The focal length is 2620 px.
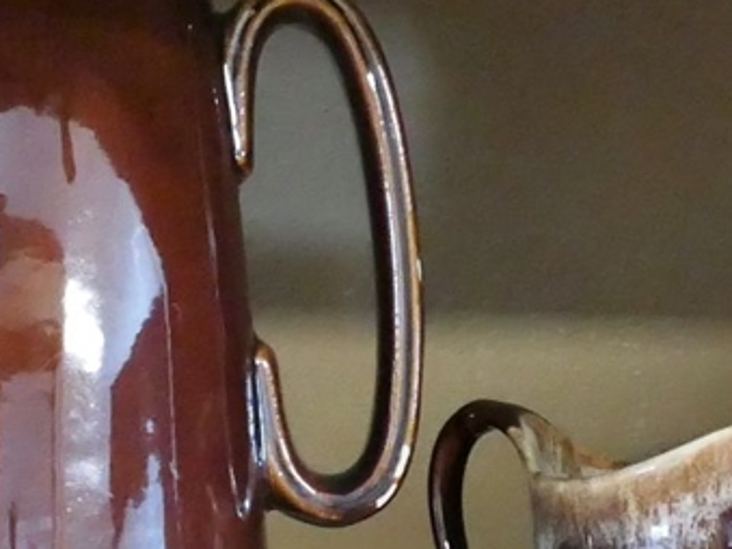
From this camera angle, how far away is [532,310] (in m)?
0.89

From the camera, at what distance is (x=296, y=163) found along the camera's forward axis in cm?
87

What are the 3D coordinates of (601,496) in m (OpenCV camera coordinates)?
(0.06, 0.06, 0.68)

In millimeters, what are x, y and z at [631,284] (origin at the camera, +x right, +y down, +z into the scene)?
(89, 4, 895)

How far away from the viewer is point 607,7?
91cm

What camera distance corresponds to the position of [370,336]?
2.88 ft

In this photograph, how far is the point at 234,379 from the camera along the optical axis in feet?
2.11

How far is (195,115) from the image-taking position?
65cm

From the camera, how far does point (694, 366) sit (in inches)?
35.3

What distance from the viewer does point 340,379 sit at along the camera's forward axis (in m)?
0.87

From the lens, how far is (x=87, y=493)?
61 cm

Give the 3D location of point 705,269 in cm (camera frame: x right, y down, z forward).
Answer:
(11, 0, 90)
